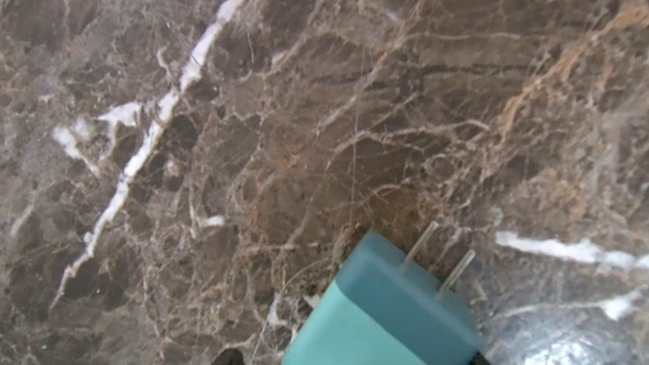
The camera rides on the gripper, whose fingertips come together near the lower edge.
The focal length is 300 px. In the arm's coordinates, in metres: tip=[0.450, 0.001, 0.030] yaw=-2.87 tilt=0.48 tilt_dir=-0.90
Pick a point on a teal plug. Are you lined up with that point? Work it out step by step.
Teal plug: at (384, 347)
Spot straight below the gripper: (345, 362)
Gap right in the picture ≈ 0.012 m
Gap up in the picture ≈ 0.010 m
Picture right, in the arm's axes = (cos(yaw), sin(yaw)) = (cos(-2.87), sin(-2.87)) = (-0.963, -0.268)
Picture up, in the arm's axes = (-sin(yaw), cos(yaw)) = (0.268, -0.963)
Move = gap right · picture right + gap up · picture up = 0.012 · (-0.963, -0.268) + 0.010 · (0.268, -0.963) = (-0.009, -0.013) m
Target = tip + move = (0.450, 0.001) + (-0.009, -0.013) = (0.441, -0.012) m
Length of the move = √((-0.009)² + (-0.013)²) = 0.016 m
Lined up (within 0.02 m)? 0.016 < 0.02, so yes
